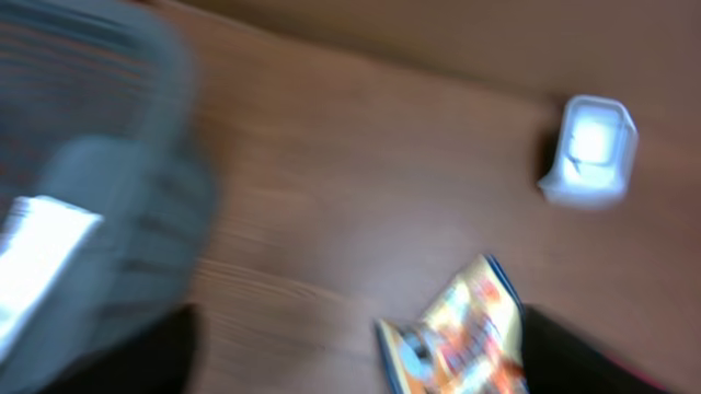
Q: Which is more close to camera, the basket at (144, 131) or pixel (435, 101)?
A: The basket at (144, 131)
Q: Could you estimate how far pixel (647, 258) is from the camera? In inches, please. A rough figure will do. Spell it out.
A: Twenty-one inches
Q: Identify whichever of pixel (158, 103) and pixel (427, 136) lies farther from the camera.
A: Pixel (427, 136)
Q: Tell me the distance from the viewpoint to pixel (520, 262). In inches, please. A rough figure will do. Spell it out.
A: Twenty inches
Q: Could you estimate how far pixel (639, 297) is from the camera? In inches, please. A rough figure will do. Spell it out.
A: Twenty inches
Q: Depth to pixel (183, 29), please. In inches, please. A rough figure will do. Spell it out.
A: Twenty-three inches
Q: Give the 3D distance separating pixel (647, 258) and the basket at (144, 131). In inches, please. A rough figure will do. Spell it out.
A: Twenty-seven inches
